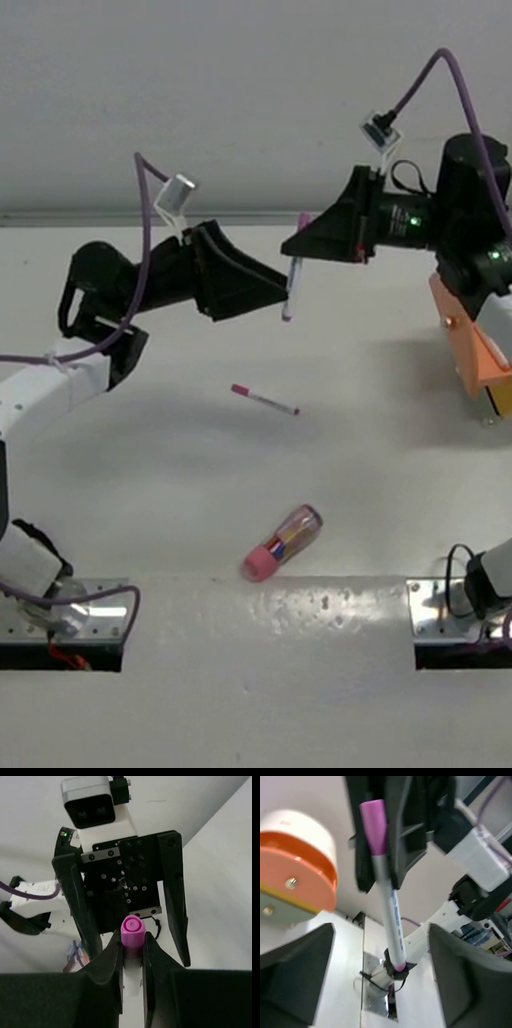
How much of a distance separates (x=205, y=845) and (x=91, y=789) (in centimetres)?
61.8

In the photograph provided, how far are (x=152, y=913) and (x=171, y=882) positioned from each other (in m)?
0.06

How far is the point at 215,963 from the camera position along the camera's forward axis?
0.50 m

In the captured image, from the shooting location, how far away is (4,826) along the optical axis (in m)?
0.67

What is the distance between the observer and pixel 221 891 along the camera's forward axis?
0.57 meters

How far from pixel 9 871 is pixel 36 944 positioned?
17.06 inches

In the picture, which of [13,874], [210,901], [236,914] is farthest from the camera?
[13,874]

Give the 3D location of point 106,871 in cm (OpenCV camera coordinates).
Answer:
(-2.0, -3.2, 22.4)

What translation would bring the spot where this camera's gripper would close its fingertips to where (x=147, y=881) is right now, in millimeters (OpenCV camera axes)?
(17, -45, 74)

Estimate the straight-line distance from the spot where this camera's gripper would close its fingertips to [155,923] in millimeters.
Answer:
597

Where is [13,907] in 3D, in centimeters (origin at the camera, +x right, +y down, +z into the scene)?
(-22.3, 1.0, 42.0)

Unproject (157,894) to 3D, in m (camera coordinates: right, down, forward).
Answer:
(0.036, -0.009, 0.235)

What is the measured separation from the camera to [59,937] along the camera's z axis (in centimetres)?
104.7

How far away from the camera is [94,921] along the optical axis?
0.21m

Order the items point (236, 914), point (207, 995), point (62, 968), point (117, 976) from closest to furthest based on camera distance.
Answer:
point (207, 995), point (117, 976), point (236, 914), point (62, 968)

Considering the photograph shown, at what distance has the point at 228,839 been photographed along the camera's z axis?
62.6 cm

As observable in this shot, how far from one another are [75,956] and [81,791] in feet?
3.35

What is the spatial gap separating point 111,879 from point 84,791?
0.09 metres

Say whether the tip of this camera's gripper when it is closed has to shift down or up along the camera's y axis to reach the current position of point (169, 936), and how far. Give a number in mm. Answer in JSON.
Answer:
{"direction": "down", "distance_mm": 89}

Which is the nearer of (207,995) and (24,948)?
(207,995)

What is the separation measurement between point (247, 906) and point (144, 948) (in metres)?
0.48

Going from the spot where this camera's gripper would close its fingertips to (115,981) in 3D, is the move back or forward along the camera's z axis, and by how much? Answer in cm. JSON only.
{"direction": "back", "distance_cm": 7.9}

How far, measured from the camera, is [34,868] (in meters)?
0.78

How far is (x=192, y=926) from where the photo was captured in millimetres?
602

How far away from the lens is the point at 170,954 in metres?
0.63

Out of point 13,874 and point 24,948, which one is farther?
point 24,948

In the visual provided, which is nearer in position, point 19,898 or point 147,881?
point 147,881
